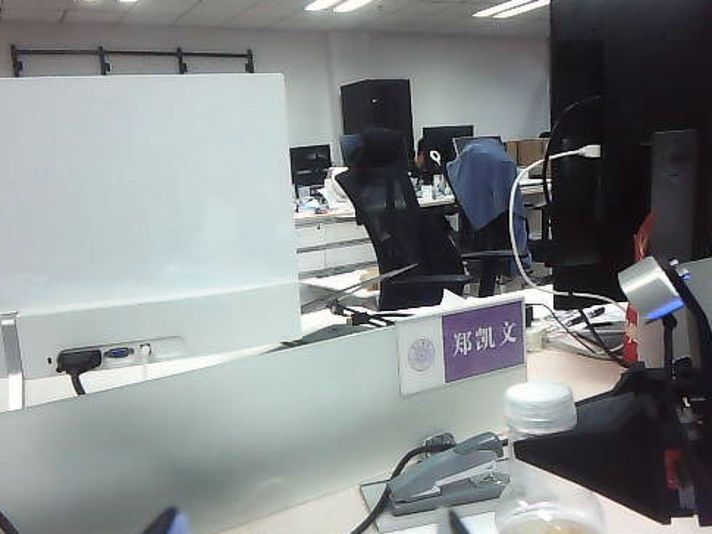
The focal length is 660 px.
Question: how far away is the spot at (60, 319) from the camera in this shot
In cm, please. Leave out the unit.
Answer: 72.7

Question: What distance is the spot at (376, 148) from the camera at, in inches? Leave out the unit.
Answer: 93.0

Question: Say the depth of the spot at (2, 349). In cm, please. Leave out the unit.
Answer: 71.7

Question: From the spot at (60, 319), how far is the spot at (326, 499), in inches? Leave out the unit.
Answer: 13.5

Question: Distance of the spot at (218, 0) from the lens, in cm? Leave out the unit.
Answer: 600.6

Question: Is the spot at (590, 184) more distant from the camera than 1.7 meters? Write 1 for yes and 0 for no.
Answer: 0

